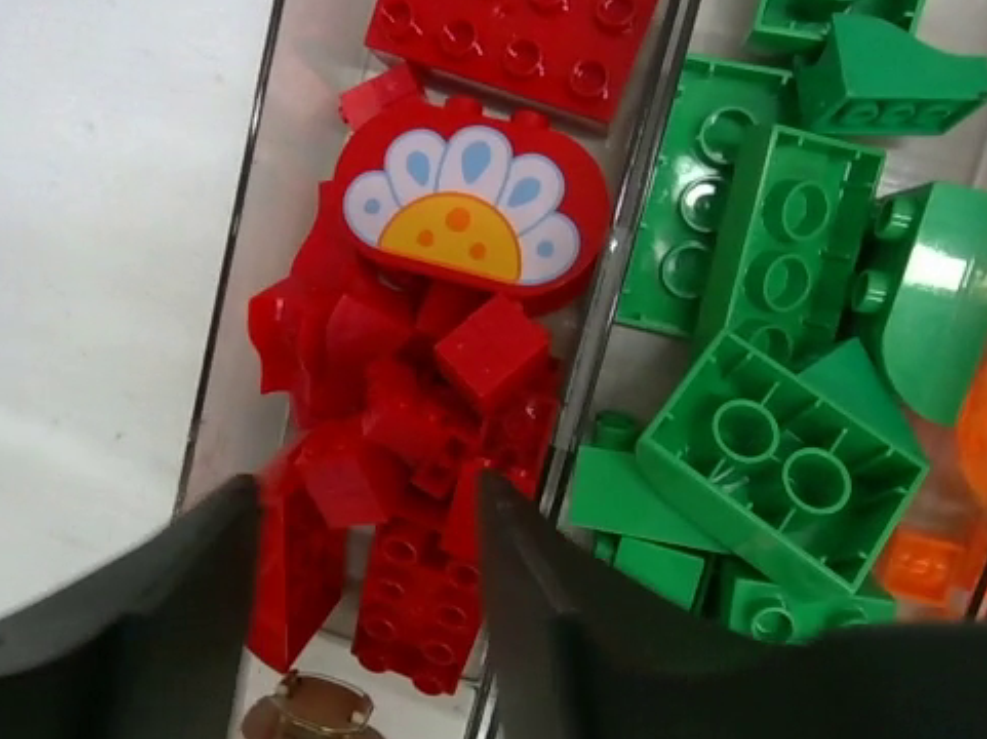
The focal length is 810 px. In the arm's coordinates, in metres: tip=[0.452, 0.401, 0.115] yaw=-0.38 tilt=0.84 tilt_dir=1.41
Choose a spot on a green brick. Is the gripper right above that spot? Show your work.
Green brick: pixel (727, 99)
Spot straight below the gripper: (408, 461)
Offset right in the image ≈ 0.070 m
Offset up in the image ≈ 0.081 m
Image right, in the arm's axes = (cos(yaw), sin(yaw)) = (cos(-0.38), sin(-0.38)) = (0.929, -0.371)
Image up, in the arm's axes = (-sin(yaw), cos(yaw)) = (0.371, 0.929)
Move = offset right × image right + offset up × image up = 0.070 × (0.929, -0.371) + 0.081 × (0.371, 0.929) = (0.095, 0.049) m
New position = tip + move = (0.452, 0.401) + (0.095, 0.049) = (0.547, 0.450) m
Length of the move = √(0.095² + 0.049²) = 0.107 m
Lined up (within 0.02 m)? 0.107 ≥ 0.02, so no
